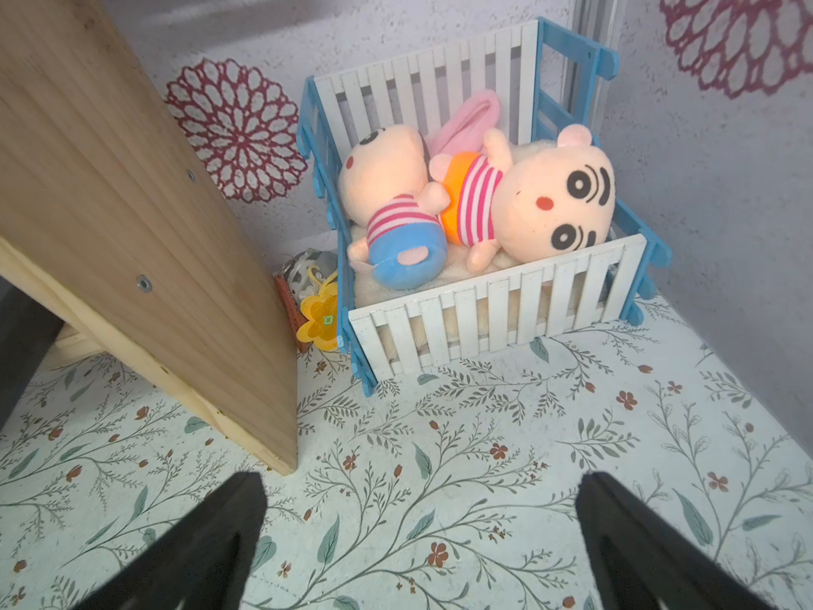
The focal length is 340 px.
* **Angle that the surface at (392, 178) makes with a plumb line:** 40 degrees
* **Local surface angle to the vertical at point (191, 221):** 1 degree
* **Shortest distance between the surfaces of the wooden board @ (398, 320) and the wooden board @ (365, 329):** 12 millimetres
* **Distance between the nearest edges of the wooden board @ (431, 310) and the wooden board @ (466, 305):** 12 millimetres
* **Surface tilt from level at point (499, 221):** 77 degrees
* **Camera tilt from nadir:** 43 degrees
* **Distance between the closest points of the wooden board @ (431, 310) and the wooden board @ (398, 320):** 12 millimetres
